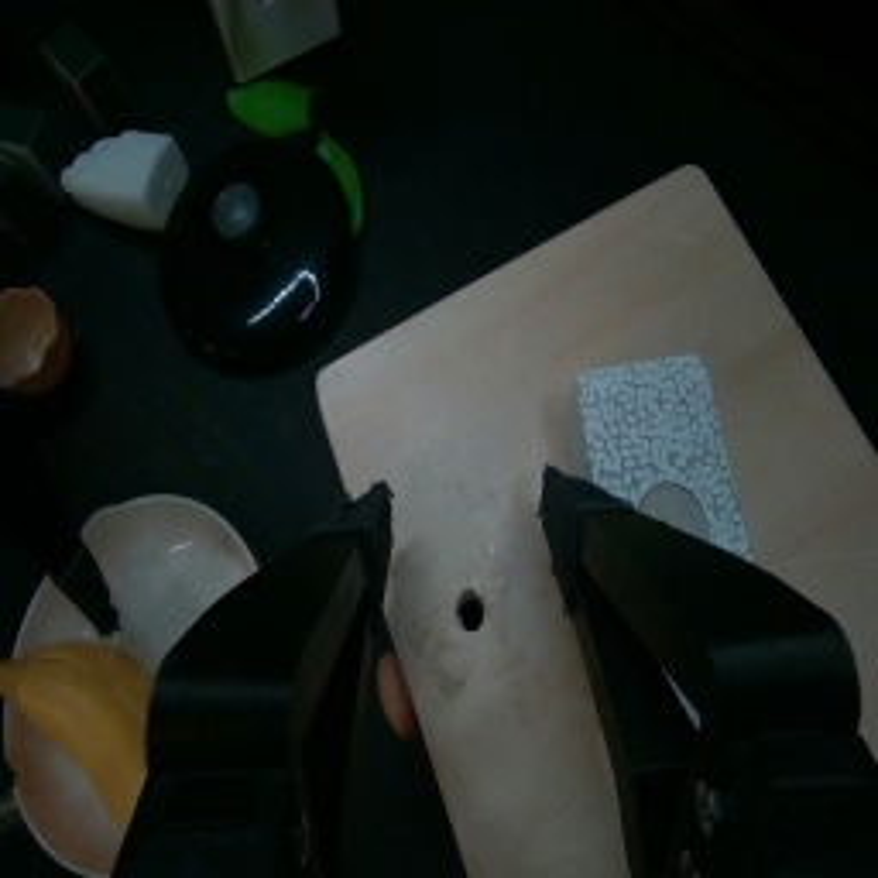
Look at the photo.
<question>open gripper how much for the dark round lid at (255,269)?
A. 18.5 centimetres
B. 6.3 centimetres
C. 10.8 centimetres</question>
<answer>C</answer>
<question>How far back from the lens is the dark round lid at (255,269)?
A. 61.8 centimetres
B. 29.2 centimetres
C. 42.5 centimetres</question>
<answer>B</answer>
